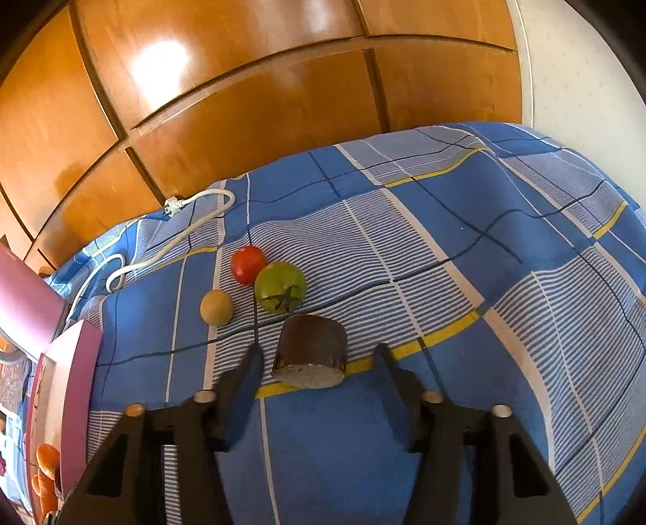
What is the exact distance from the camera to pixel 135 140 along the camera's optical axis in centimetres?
26.0

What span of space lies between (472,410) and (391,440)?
0.04 m

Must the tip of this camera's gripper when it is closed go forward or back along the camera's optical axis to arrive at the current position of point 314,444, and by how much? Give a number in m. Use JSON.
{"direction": "back", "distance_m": 0.027}

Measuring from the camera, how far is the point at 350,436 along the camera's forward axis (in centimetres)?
10.1

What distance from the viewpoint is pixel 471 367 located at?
0.332ft

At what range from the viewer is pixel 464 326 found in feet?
0.38

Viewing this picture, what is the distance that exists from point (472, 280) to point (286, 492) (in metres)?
0.16

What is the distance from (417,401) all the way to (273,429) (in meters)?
0.08

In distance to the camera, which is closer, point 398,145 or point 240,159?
point 398,145

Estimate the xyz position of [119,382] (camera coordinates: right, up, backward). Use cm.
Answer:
(-17.7, -9.0, -15.5)

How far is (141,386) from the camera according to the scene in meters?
0.15

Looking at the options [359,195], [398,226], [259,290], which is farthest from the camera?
[359,195]

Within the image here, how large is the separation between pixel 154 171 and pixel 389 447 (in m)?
0.44

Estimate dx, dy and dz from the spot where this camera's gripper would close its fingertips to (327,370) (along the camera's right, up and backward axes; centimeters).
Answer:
(0.3, -0.3, 2.4)

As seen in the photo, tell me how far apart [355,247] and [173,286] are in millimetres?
172

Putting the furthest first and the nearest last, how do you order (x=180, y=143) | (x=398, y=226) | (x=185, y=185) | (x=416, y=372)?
(x=185, y=185) > (x=180, y=143) > (x=398, y=226) > (x=416, y=372)

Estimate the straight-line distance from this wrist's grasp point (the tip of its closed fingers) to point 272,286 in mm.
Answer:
47

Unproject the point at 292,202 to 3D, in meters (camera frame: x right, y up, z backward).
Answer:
(-0.026, 0.081, -0.245)

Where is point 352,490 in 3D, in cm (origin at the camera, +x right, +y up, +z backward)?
(1.6, -9.3, -8.1)

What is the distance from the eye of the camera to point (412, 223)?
0.596ft

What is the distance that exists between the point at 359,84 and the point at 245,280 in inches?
13.13

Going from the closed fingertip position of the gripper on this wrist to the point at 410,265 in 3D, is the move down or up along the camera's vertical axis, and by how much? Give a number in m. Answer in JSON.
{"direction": "up", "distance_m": 0.047}

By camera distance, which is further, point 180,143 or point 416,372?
point 180,143

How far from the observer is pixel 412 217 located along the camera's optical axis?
0.611 ft

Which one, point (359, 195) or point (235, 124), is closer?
point (359, 195)

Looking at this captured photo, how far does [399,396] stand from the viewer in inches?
2.98

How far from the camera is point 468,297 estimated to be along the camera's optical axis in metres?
0.13
